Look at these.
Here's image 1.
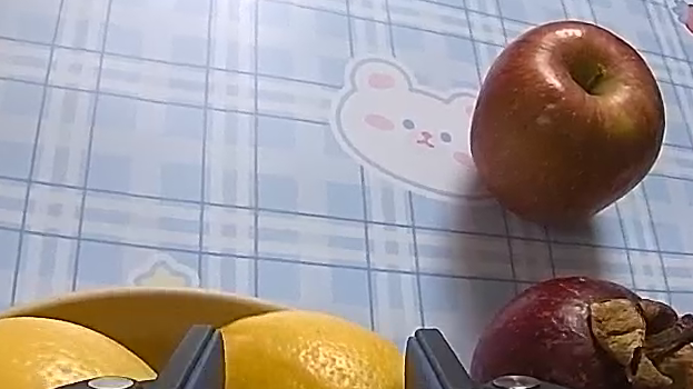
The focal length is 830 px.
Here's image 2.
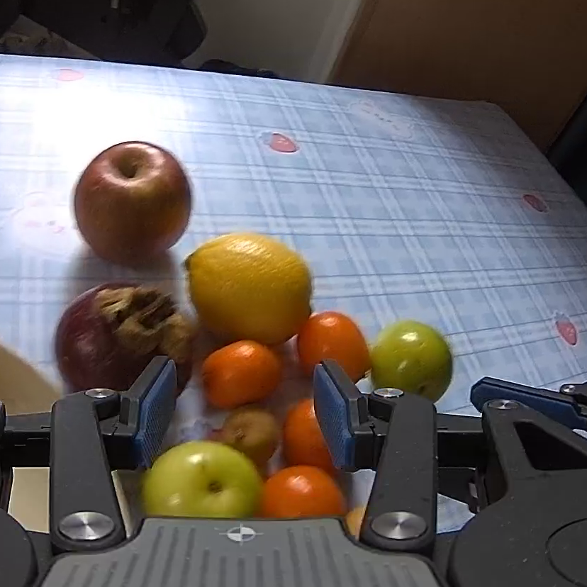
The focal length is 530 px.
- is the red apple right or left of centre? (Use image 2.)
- Left.
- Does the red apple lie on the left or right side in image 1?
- Right.
